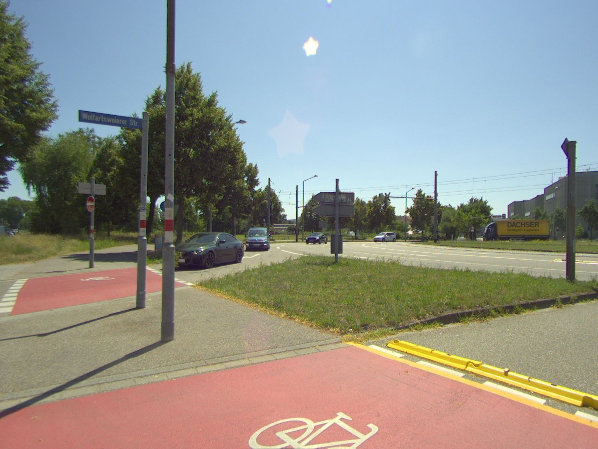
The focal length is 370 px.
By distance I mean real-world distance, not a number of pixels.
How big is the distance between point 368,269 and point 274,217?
185 ft

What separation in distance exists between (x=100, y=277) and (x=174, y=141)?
515 inches

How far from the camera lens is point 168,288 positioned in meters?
8.77

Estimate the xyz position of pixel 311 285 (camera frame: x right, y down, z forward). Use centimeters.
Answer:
(28, 132, 827)

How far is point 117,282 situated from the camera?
31.7 feet

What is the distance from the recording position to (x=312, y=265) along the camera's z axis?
12711mm

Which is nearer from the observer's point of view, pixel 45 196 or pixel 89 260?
pixel 89 260

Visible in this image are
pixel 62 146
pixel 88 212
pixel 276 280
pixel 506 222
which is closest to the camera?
pixel 276 280

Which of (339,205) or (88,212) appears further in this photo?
(88,212)

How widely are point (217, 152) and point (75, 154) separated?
64.3 feet

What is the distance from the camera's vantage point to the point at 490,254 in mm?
20114

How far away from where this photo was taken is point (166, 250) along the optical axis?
21081mm

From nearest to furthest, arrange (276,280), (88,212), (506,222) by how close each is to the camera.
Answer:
(276,280), (88,212), (506,222)

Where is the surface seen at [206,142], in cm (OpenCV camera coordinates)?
(-585, -495, 2295)

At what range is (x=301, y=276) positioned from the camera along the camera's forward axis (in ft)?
32.3

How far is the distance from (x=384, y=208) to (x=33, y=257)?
2491 inches

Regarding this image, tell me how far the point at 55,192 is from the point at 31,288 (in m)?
31.1

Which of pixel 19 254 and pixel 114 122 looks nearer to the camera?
pixel 114 122

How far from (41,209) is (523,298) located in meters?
40.8

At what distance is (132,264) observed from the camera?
14.8 metres

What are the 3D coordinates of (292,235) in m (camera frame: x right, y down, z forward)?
(-1.28, 2.10, 69.73)

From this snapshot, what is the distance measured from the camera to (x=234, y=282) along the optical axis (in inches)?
361

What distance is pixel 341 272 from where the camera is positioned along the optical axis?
10.0m
